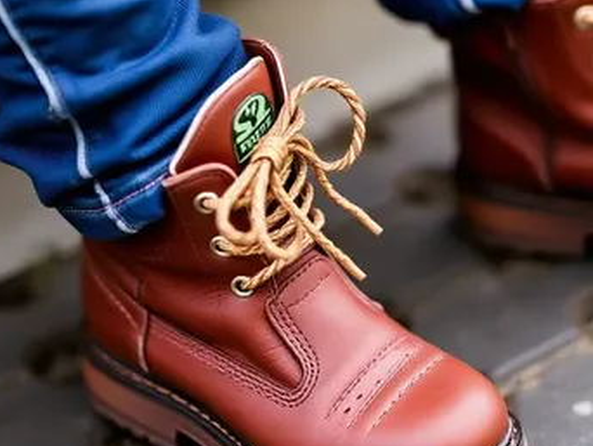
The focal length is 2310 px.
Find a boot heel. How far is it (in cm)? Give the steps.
Position in the image: (130, 410)
Edges: (82, 372), (179, 445)
Apparent span = √((179 - 82)² + (445 - 372)²) = 121 px
True span ≈ 6.7 cm
Distance = focal length · true span / apparent span = 2310 · 6.7 / 121 = 127.9 cm
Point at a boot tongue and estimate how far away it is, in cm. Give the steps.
Position in the image: (231, 120)
Edges: (182, 172), (269, 72)
Apparent span = √((269 - 182)² + (172 - 72)²) = 133 px
True span ≈ 6.8 cm
Distance = focal length · true span / apparent span = 2310 · 6.8 / 133 = 118.1 cm
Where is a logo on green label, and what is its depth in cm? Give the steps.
Position in the image: (250, 125)
Edges: (238, 162), (262, 96)
Apparent span = √((262 - 238)² + (162 - 96)²) = 70 px
True span ≈ 3.6 cm
Distance = focal length · true span / apparent span = 2310 · 3.6 / 70 = 118.8 cm
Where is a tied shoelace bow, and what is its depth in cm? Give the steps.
Position in the image: (288, 193)
Edges: (241, 295), (340, 80)
Apparent span = √((340 - 241)² + (295 - 80)²) = 237 px
True span ≈ 12.2 cm
Distance = focal length · true span / apparent span = 2310 · 12.2 / 237 = 118.9 cm
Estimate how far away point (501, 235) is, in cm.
142.5
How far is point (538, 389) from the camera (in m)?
1.30
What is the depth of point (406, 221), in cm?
148.5
